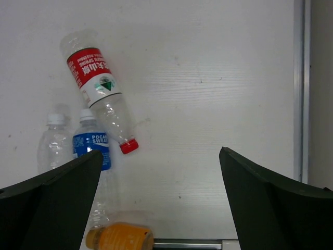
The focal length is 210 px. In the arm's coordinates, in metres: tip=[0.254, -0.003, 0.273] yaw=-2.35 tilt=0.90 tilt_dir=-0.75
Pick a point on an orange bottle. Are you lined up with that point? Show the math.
Orange bottle: at (120, 237)
Where the gripper would land if lowered straight down: (170, 139)
Error right in the image ≈ -0.089 m
Error up in the image ≈ -0.166 m
Image right, in the arm's axes = (cos(yaw), sin(yaw)) = (cos(-2.35), sin(-2.35)) = (-0.703, -0.711)
Image up, in the arm's axes = (-sin(yaw), cos(yaw)) = (0.711, -0.703)
Move = error right × image right + error up × image up = -0.089 × (-0.703, -0.711) + (-0.166) × (0.711, -0.703) = (-0.055, 0.180) m
Target = tip + move = (0.254, -0.003) + (-0.055, 0.180) = (0.199, 0.177) m
Distance to move = √((-0.055)² + 0.180²) = 0.188 m
Lined up (within 0.02 m)? 0.188 ≥ 0.02, so no
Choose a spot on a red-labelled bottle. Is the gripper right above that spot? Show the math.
Red-labelled bottle: at (97, 88)
Where the gripper would land if lowered straight down: (170, 139)
Error right in the image ≈ -0.118 m
Error up in the image ≈ 0.090 m
Image right, in the arm's axes = (cos(yaw), sin(yaw)) = (cos(-2.35), sin(-2.35)) = (-0.703, -0.711)
Image up, in the arm's axes = (-sin(yaw), cos(yaw)) = (0.711, -0.703)
Move = error right × image right + error up × image up = -0.118 × (-0.703, -0.711) + 0.090 × (0.711, -0.703) = (0.147, 0.021) m
Target = tip + move = (0.254, -0.003) + (0.147, 0.021) = (0.401, 0.018) m
Distance to move = √(0.147² + 0.021²) = 0.148 m
Lined up (within 0.02 m)? 0.148 ≥ 0.02, so no
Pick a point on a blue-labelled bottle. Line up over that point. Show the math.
Blue-labelled bottle: at (91, 140)
Where the gripper would land if lowered straight down: (170, 139)
Error right in the image ≈ -0.135 m
Error up in the image ≈ 0.003 m
Image right, in the arm's axes = (cos(yaw), sin(yaw)) = (cos(-2.35), sin(-2.35)) = (-0.703, -0.711)
Image up, in the arm's axes = (-sin(yaw), cos(yaw)) = (0.711, -0.703)
Move = error right × image right + error up × image up = -0.135 × (-0.703, -0.711) + 0.003 × (0.711, -0.703) = (0.097, 0.094) m
Target = tip + move = (0.254, -0.003) + (0.097, 0.094) = (0.351, 0.091) m
Distance to move = √(0.097² + 0.094²) = 0.135 m
Already lined up (within 0.02 m)? 0.135 ≥ 0.02, so no
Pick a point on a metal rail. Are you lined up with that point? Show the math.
Metal rail: at (300, 88)
Where the gripper would land if lowered straight down: (170, 139)
Error right in the image ≈ 0.258 m
Error up in the image ≈ 0.099 m
Image right, in the arm's axes = (cos(yaw), sin(yaw)) = (cos(-2.35), sin(-2.35)) = (-0.703, -0.711)
Image up, in the arm's axes = (-sin(yaw), cos(yaw)) = (0.711, -0.703)
Move = error right × image right + error up × image up = 0.258 × (-0.703, -0.711) + 0.099 × (0.711, -0.703) = (-0.111, -0.253) m
Target = tip + move = (0.254, -0.003) + (-0.111, -0.253) = (0.143, -0.256) m
Distance to move = √((-0.111)² + (-0.253)²) = 0.276 m
Lined up (within 0.02 m)? 0.276 ≥ 0.02, so no
